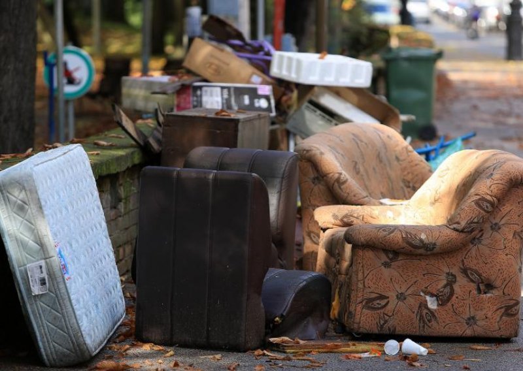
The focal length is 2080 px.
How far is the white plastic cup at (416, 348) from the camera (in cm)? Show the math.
Edge pixels: (401, 348), (427, 350)
Physical size: about 13.8 cm
Apparent size = sqrt((427 - 401)^2 + (350 - 348)^2) = 26 px
Distance = focal length * physical size / apparent size = 2080 * 13.8 / 26 = 1104.0 cm
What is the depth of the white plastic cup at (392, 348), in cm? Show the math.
Edge pixels: (383, 347), (399, 347)
Physical size: about 8.3 cm
Apparent size = 399 - 383 = 16 px
Distance = focal length * physical size / apparent size = 2080 * 8.3 / 16 = 1079.0 cm
